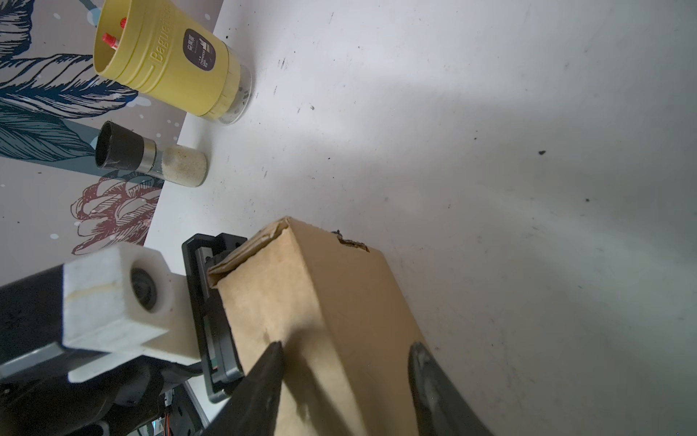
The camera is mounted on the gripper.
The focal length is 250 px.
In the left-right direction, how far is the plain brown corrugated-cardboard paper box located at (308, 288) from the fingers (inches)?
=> From here, 0.6 in to the left.
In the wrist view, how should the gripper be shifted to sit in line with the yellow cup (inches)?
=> It needs 8.1 in to the left and 4.3 in up.
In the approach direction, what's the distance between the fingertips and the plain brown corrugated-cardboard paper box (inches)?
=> That'd be 0.5 in.
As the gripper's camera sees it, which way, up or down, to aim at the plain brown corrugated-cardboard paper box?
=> Up, in its own frame.
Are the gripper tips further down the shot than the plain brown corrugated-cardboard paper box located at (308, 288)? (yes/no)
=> Yes.
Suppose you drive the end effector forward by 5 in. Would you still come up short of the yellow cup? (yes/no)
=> Yes
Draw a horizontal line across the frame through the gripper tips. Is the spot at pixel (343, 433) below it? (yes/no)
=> Yes.
